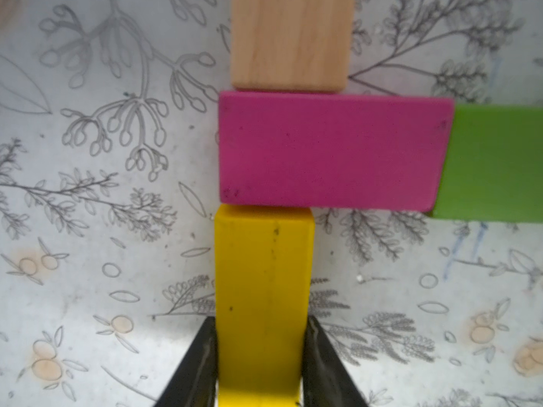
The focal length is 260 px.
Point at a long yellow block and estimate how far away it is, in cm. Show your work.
Location: (264, 238)
Endpoints: (216, 308), (307, 308)
Span in pixels = 307 - 216 = 91 px
Real span ≈ 2.9 cm
Distance from the camera = focal length · real span / span in pixels = 260 · 2.9 / 91 = 8.3 cm
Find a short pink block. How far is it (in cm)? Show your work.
Location: (313, 150)
Endpoints: (219, 147), (445, 155)
Span in pixels = √((445 - 219)² + (155 - 147)²) = 226 px
Real span ≈ 6.0 cm
Distance from the camera = focal length · real span / span in pixels = 260 · 6.0 / 226 = 6.9 cm
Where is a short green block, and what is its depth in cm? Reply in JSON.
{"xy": [538, 164], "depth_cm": 6.8}
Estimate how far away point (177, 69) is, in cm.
7.9
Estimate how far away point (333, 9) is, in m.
0.061
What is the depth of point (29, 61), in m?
0.080
